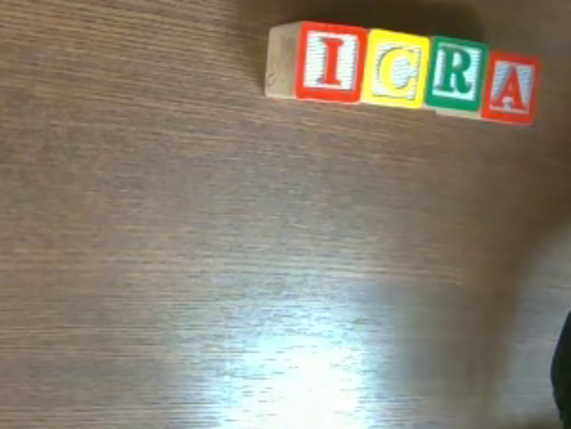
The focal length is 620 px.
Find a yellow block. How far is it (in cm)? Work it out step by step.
Position in the image: (395, 57)
Opposite edges: (391, 104), (401, 35)
Span in pixels = sqrt((401 - 391)^2 + (104 - 35)^2) = 70 px
Real span ≈ 2.9 cm
Depth = focal length * real span / span in pixels = 620 * 2.9 / 70 = 25.7 cm
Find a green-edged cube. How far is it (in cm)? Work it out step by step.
Position in the image: (460, 55)
Opposite edges: (452, 112), (461, 40)
Span in pixels = sqrt((461 - 452)^2 + (112 - 40)^2) = 73 px
Real span ≈ 3.0 cm
Depth = focal length * real span / span in pixels = 620 * 3.0 / 73 = 25.5 cm
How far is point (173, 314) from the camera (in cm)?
26.5
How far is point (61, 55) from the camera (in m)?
0.239
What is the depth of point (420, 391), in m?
0.313
